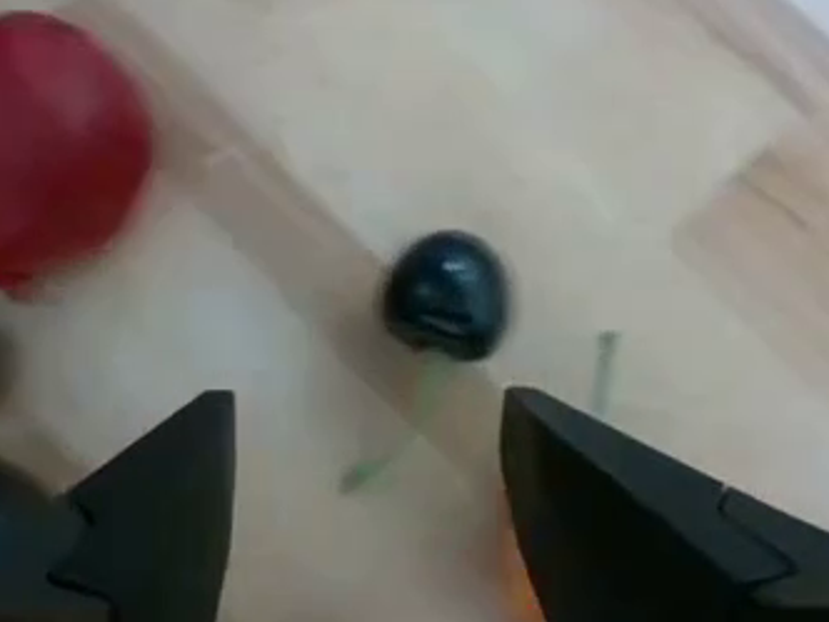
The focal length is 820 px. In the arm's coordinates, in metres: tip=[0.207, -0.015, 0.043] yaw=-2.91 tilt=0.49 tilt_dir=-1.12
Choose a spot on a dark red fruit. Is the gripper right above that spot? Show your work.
Dark red fruit: at (26, 148)
Going straight down, the gripper lands at: (391, 422)
Offset right in the image ≈ -0.059 m
Offset up in the image ≈ 0.046 m
Image right, in the arm's axes = (cos(yaw), sin(yaw)) = (cos(-2.91), sin(-2.91)) = (-0.973, -0.230)
Image up, in the arm's axes = (-sin(yaw), cos(yaw)) = (0.230, -0.973)
Move = offset right × image right + offset up × image up = -0.059 × (-0.973, -0.230) + 0.046 × (0.230, -0.973) = (0.068, -0.031) m
New position = tip + move = (0.207, -0.015) + (0.068, -0.031) = (0.275, -0.046) m
Length of the move = √(0.068² + (-0.031)²) = 0.075 m
Lined up (within 0.02 m)? 0.075 ≥ 0.02, so no
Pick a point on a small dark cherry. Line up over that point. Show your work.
Small dark cherry: at (443, 296)
Going straight down, the gripper lands at: (391, 422)
Offset right in the image ≈ 0.010 m
Offset up in the image ≈ 0.023 m
Image right, in the arm's axes = (cos(yaw), sin(yaw)) = (cos(-2.91), sin(-2.91)) = (-0.973, -0.230)
Image up, in the arm's axes = (-sin(yaw), cos(yaw)) = (0.230, -0.973)
Move = offset right × image right + offset up × image up = 0.010 × (-0.973, -0.230) + 0.023 × (0.230, -0.973) = (-0.004, -0.025) m
New position = tip + move = (0.207, -0.015) + (-0.004, -0.025) = (0.203, -0.040) m
Length of the move = √((-0.004)² + (-0.025)²) = 0.025 m
Already lined up (within 0.02 m)? 0.025 ≥ 0.02, so no
